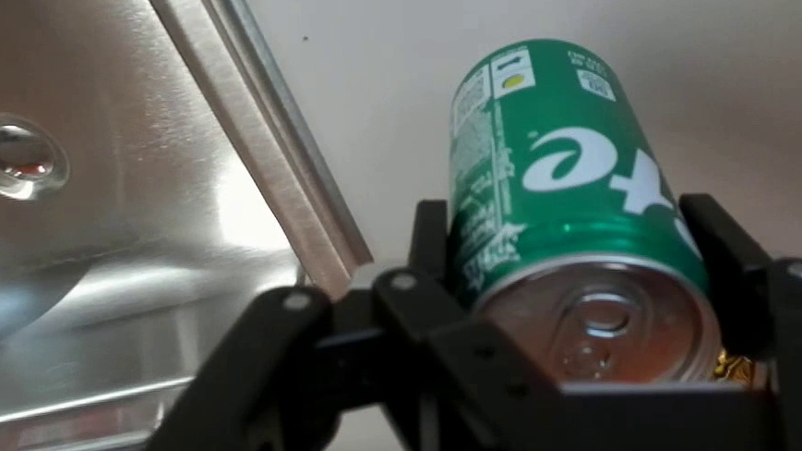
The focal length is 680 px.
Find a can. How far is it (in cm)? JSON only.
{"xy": [575, 255], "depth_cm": 12.4}
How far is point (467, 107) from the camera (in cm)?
18.6
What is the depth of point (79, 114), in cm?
40.8
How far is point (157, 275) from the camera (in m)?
0.461
